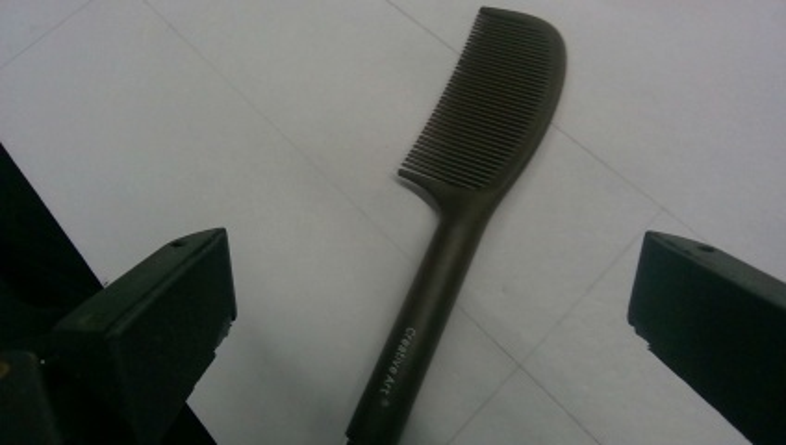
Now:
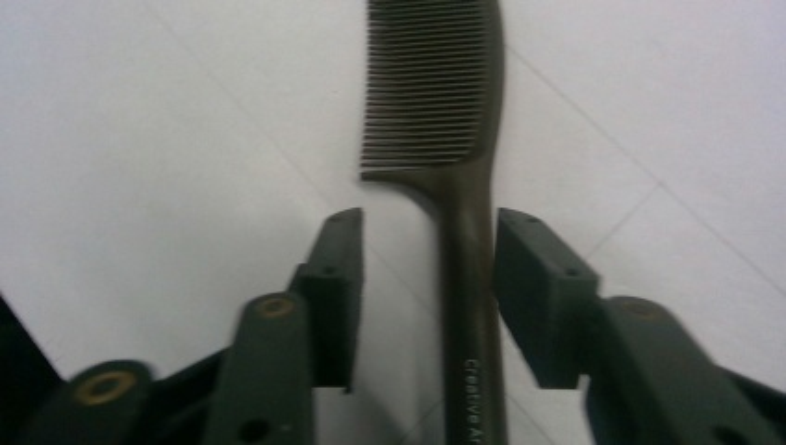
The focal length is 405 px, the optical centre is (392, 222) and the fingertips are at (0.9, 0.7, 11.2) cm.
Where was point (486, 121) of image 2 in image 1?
[509, 168]
